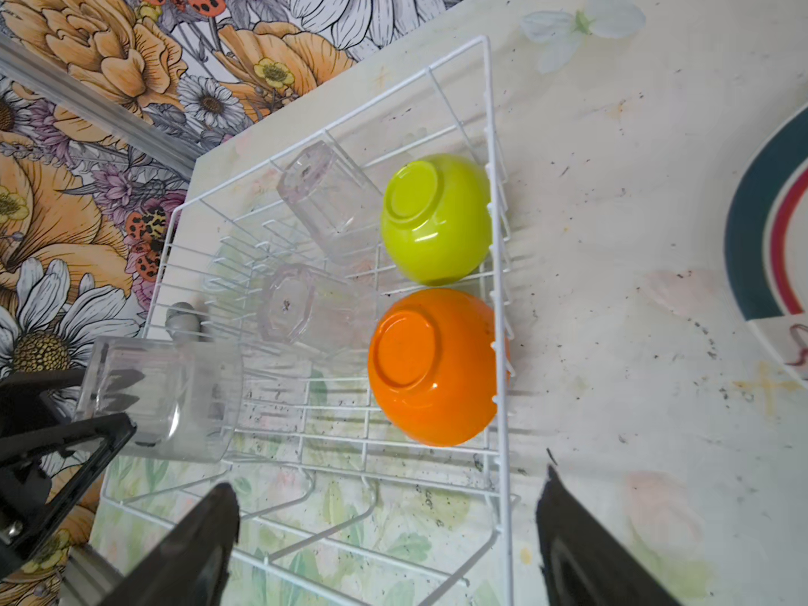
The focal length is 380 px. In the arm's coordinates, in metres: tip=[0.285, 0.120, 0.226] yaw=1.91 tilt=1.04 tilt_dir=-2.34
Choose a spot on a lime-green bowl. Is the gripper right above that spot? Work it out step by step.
Lime-green bowl: pixel (436, 218)
Where the gripper would land: (578, 476)
Gap right in the picture ≈ -0.053 m
Gap up in the picture ≈ 0.169 m
Picture right, in the arm's axes = (cos(yaw), sin(yaw)) = (cos(1.91), sin(1.91)) = (-0.333, 0.943)
Picture up, in the arm's axes = (-sin(yaw), cos(yaw)) = (-0.943, -0.333)
Move = gap right × picture right + gap up × picture up = -0.053 × (-0.333, 0.943) + 0.169 × (-0.943, -0.333) = (-0.142, -0.106) m
Target = tip + move = (0.285, 0.120) + (-0.142, -0.106) = (0.143, 0.014) m
Distance to move = √((-0.142)² + (-0.106)²) = 0.177 m
Lined up (within 0.02 m)? 0.177 ≥ 0.02, so no
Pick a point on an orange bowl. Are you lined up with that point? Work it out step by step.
Orange bowl: pixel (432, 356)
Where the gripper would land: (578, 476)
Gap right in the picture ≈ -0.060 m
Gap up in the picture ≈ 0.069 m
Picture right, in the arm's axes = (cos(yaw), sin(yaw)) = (cos(1.91), sin(1.91)) = (-0.333, 0.943)
Picture up, in the arm's axes = (-sin(yaw), cos(yaw)) = (-0.943, -0.333)
Move = gap right × picture right + gap up × picture up = -0.060 × (-0.333, 0.943) + 0.069 × (-0.943, -0.333) = (-0.045, -0.080) m
Target = tip + move = (0.285, 0.120) + (-0.045, -0.080) = (0.240, 0.040) m
Distance to move = √((-0.045)² + (-0.080)²) = 0.092 m
Lined up (within 0.02 m)? 0.092 ≥ 0.02, so no
